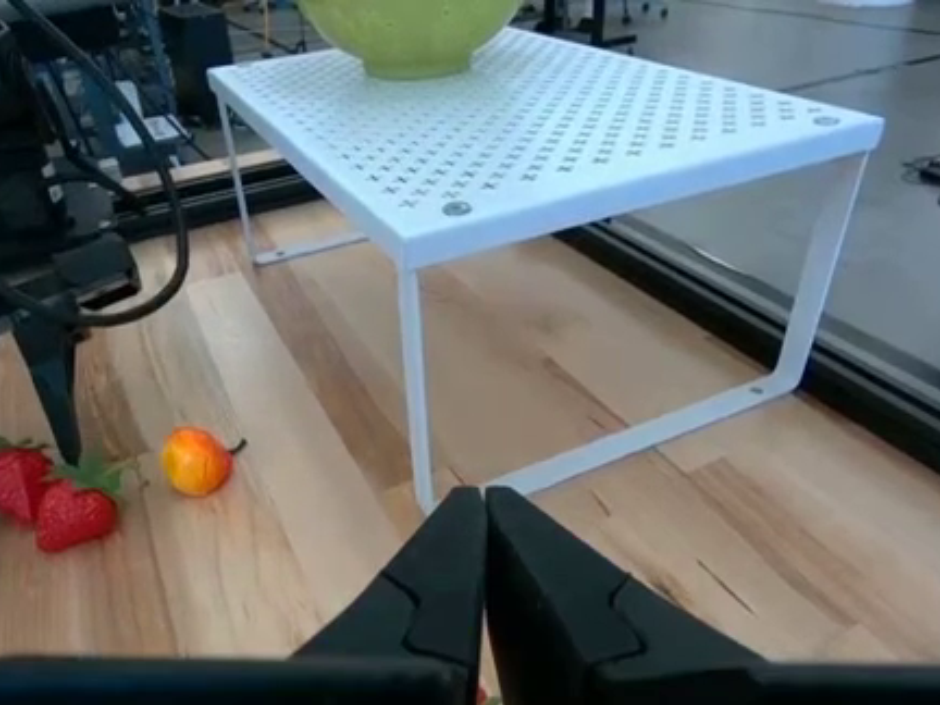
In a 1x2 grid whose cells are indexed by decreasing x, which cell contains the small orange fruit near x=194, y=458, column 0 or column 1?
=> column 1
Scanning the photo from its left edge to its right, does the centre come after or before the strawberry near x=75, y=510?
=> after
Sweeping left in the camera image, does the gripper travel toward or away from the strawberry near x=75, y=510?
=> toward
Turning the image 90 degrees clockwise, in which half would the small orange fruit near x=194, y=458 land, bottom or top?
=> top
